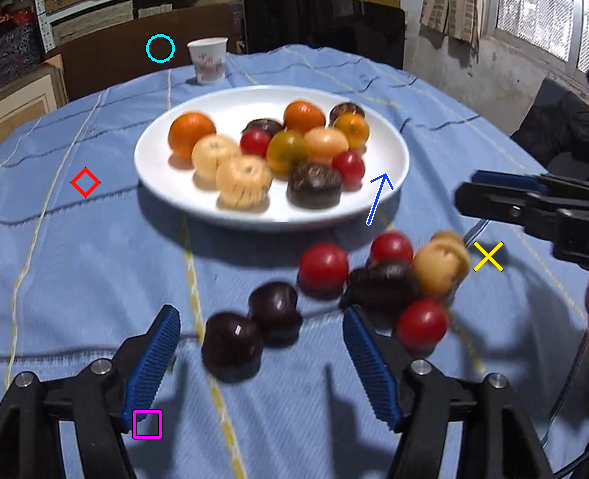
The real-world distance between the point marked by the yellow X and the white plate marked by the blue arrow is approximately 12.0 cm.
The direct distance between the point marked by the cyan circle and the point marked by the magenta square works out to 137.1 cm.
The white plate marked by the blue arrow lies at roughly 24.4 cm from the camera.
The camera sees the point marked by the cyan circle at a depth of 96.1 cm.
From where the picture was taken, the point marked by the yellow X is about 20.6 cm away.
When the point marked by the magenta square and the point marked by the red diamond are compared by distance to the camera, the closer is the point marked by the magenta square.
